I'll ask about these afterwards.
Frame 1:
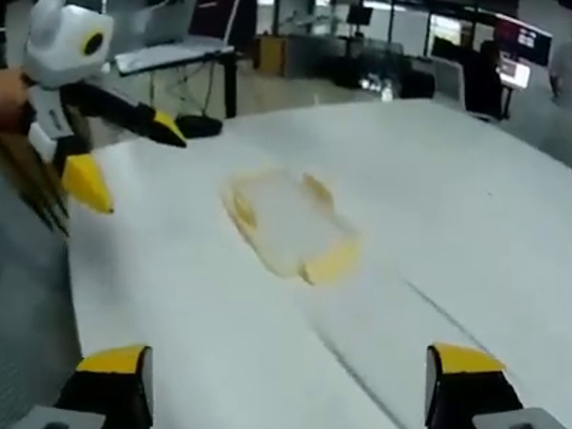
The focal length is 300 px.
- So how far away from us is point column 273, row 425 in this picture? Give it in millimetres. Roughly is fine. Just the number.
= 165
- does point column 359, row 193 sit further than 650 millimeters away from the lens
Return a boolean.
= false
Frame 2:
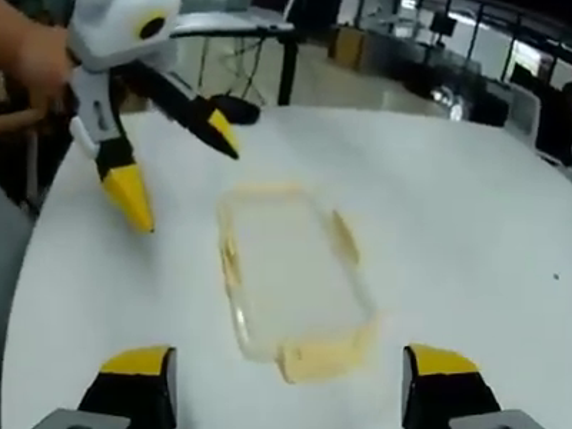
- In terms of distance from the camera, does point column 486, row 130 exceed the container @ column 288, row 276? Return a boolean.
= true
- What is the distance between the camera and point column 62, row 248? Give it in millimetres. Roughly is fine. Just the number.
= 221
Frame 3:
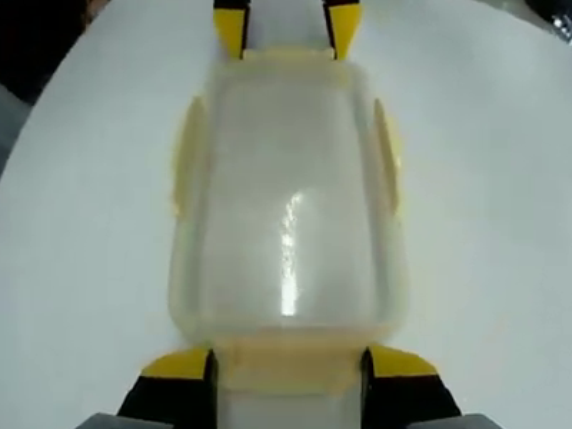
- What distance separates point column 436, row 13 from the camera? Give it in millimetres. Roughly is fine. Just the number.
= 287
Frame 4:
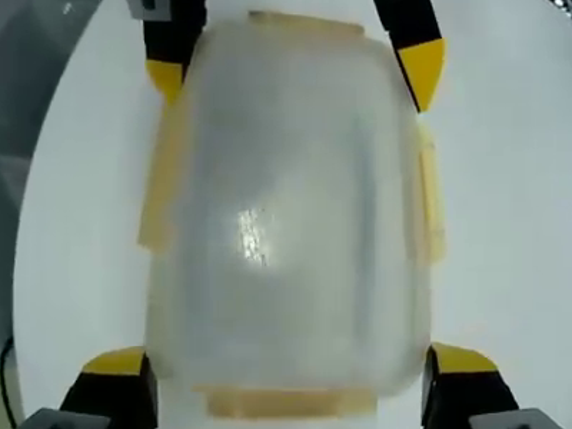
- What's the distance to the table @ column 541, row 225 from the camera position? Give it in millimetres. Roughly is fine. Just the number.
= 208
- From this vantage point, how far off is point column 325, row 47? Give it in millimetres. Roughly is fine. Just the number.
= 156
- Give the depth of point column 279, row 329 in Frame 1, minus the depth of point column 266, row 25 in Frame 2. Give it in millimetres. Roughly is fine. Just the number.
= -266
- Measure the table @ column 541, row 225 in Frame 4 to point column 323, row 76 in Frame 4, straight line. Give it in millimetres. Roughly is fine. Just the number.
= 240
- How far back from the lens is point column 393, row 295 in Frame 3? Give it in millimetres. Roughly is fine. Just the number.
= 142
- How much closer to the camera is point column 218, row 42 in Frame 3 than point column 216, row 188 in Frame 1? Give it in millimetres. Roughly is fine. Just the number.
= 170
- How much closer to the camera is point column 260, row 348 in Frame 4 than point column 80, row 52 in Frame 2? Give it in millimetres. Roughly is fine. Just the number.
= 35
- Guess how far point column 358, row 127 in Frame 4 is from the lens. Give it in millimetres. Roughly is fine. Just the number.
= 152
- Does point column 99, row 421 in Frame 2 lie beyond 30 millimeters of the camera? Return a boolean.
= true
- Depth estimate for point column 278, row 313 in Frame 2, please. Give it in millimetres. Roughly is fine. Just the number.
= 215
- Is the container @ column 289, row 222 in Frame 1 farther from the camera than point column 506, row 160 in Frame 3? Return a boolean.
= true
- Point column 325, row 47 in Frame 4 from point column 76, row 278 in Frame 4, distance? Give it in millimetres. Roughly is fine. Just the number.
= 208
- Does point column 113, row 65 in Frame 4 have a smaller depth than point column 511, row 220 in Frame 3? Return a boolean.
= false
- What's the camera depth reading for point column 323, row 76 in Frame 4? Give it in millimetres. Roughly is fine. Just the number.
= 155
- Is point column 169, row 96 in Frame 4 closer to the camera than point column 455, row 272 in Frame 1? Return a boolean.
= true
